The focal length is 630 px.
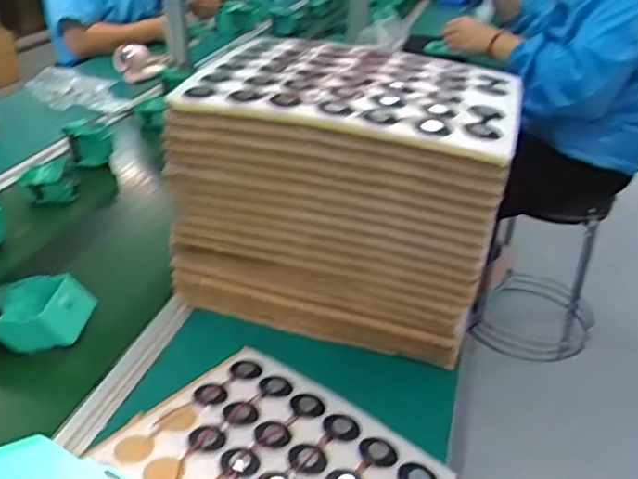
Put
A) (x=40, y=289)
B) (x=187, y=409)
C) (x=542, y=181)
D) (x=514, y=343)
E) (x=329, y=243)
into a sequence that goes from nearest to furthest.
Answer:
(x=187, y=409) < (x=329, y=243) < (x=40, y=289) < (x=542, y=181) < (x=514, y=343)

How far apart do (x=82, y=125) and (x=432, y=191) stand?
0.738 m

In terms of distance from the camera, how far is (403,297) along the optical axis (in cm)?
62.2

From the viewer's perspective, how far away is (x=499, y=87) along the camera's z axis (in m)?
0.655

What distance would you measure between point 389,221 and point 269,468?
9.63 inches

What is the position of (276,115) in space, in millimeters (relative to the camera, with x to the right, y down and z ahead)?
(-39, -114, 573)

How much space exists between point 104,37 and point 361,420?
1.450 metres

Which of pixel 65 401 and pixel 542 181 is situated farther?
pixel 542 181

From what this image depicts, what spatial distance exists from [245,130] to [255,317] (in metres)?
0.215

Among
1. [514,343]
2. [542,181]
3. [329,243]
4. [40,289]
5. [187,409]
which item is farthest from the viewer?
[514,343]

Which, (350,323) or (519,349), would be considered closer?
(350,323)

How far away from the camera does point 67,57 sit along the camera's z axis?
1.761m

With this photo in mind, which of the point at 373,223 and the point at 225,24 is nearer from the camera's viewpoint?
the point at 373,223

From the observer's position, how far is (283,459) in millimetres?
523

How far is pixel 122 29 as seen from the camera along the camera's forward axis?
1.673 m

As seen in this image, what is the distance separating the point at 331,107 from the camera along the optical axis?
569 millimetres

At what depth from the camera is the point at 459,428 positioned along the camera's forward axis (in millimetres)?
2230

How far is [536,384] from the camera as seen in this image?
211.5 cm

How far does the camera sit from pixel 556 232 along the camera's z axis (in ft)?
5.552

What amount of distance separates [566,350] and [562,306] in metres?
0.152

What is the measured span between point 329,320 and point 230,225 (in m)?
0.146

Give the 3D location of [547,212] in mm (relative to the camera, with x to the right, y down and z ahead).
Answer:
(575, -69, 1616)

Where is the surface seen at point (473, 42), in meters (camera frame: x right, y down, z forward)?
(0.318, -0.407, 1.313)
